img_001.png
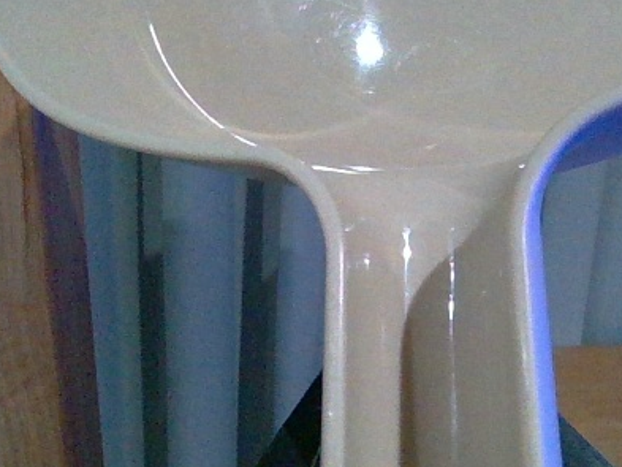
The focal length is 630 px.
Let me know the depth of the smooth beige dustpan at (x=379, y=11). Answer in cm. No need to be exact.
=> Approximately 19 centimeters
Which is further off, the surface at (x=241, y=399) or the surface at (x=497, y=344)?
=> The surface at (x=241, y=399)
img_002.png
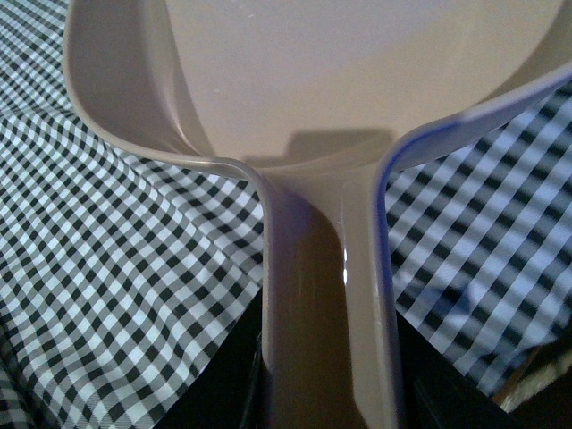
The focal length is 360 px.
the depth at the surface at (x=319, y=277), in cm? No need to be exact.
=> Approximately 9 centimeters
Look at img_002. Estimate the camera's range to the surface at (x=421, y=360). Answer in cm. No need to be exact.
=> Approximately 7 centimeters
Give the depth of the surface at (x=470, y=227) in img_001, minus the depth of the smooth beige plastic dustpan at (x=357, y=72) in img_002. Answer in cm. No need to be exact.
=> -8 centimeters
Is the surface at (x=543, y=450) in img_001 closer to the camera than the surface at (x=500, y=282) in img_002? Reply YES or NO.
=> YES
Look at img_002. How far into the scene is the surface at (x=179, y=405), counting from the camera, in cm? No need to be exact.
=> Approximately 6 centimeters
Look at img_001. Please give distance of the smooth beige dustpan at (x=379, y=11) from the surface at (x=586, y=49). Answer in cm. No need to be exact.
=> Approximately 6 centimeters
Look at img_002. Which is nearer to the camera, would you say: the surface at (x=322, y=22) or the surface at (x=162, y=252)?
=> The surface at (x=322, y=22)
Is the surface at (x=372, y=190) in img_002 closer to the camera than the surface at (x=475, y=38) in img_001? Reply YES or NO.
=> YES
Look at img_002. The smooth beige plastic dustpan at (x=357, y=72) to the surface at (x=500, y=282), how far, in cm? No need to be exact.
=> Approximately 16 centimeters
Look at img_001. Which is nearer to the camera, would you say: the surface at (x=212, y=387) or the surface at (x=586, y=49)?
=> The surface at (x=586, y=49)
